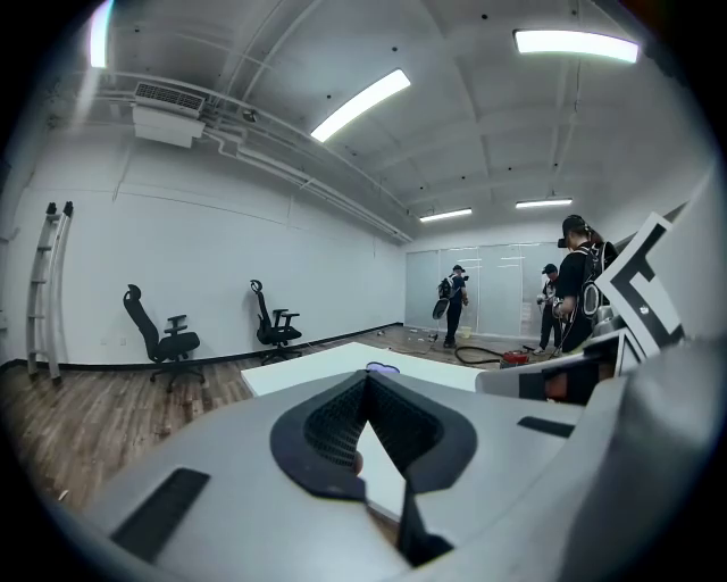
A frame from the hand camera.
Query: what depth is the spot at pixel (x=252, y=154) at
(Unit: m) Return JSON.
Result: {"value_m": 1.61}
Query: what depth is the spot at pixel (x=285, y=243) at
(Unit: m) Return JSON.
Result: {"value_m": 2.62}
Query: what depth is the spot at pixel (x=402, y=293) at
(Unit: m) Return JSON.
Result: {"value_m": 5.41}
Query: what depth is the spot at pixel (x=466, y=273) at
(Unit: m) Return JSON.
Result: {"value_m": 4.17}
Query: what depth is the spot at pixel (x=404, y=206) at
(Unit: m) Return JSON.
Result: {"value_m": 3.57}
